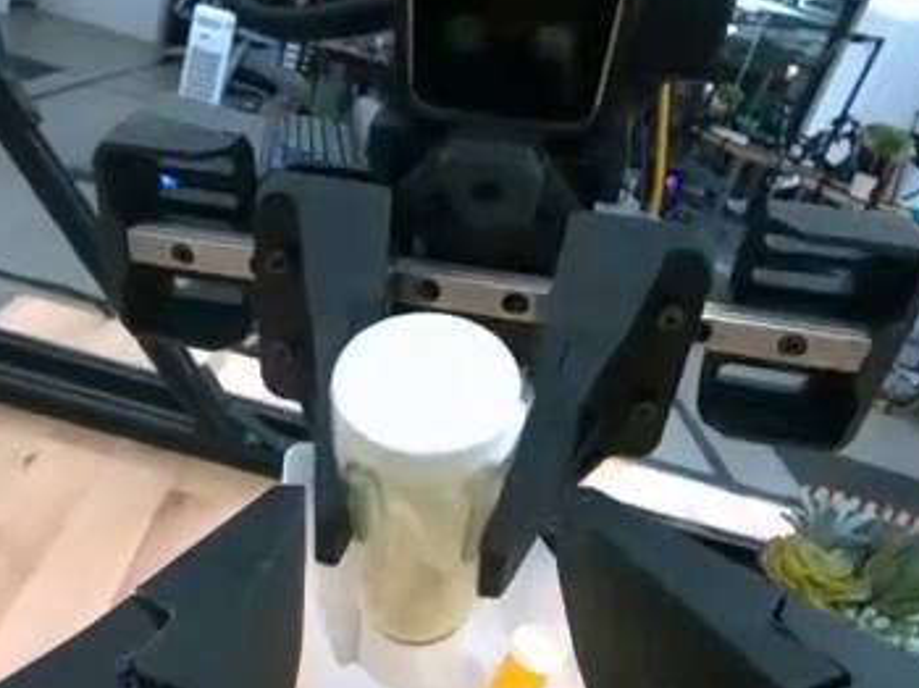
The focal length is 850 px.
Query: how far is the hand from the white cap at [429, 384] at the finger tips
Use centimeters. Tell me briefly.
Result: Approximately 2.1 cm.
